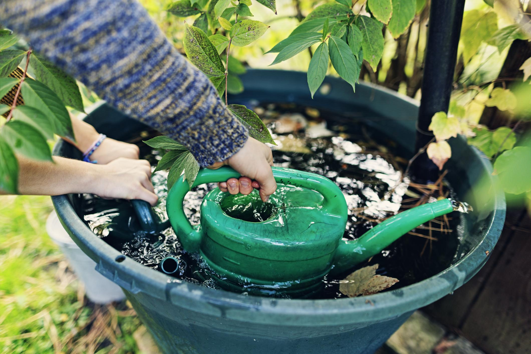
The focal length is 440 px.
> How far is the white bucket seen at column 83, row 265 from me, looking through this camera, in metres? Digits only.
0.935
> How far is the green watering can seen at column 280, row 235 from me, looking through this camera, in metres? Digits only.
0.621
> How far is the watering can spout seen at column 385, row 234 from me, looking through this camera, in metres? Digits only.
0.667
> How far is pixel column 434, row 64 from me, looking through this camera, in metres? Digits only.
0.804
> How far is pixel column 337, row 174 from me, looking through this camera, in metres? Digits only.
0.936
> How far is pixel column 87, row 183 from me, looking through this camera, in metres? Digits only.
0.704
